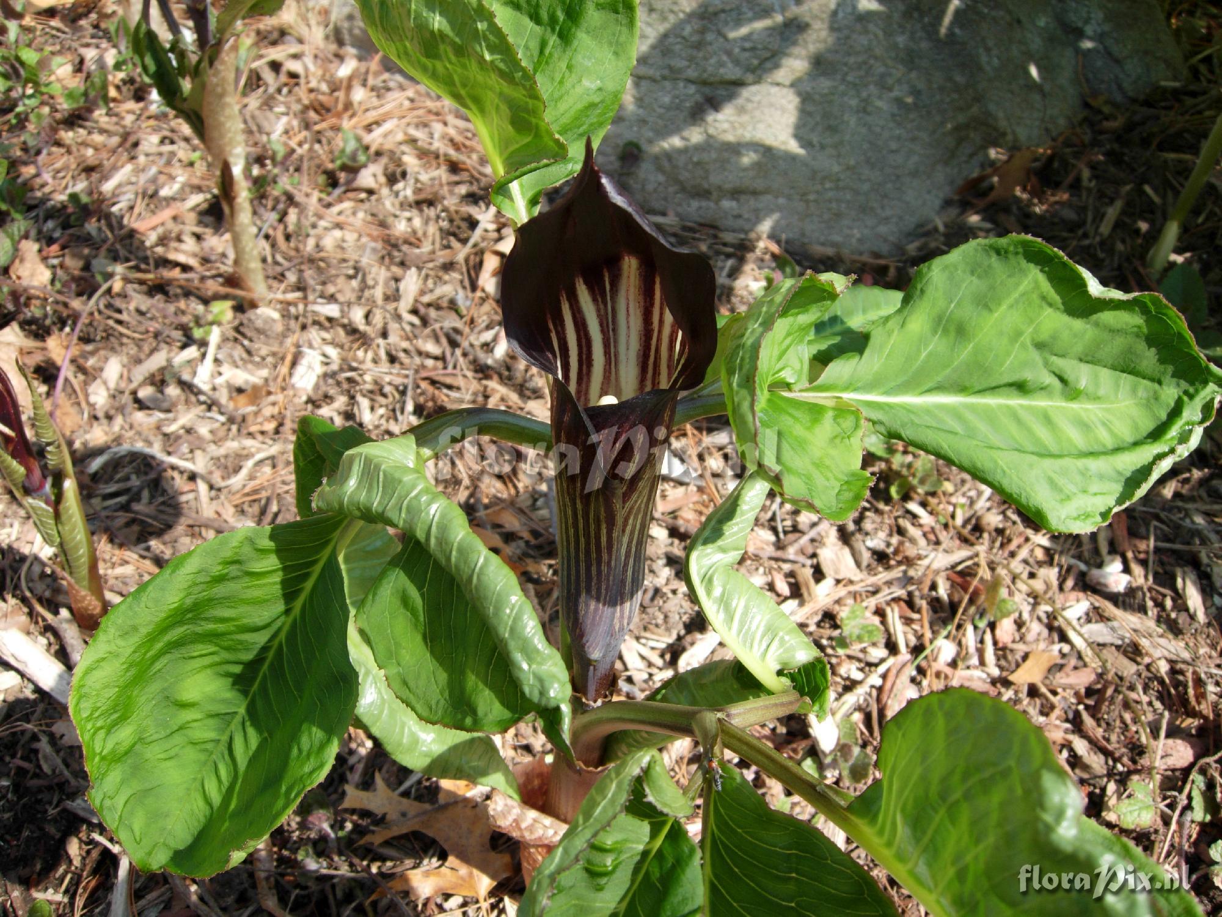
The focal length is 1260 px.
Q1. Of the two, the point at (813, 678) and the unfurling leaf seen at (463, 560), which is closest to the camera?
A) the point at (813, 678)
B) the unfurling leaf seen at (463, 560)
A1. B) the unfurling leaf seen at (463, 560)

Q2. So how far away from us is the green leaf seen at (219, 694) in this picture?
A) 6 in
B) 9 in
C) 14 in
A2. C) 14 in

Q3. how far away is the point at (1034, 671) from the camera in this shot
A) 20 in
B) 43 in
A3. A) 20 in

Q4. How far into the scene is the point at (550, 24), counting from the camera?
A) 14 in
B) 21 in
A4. A) 14 in

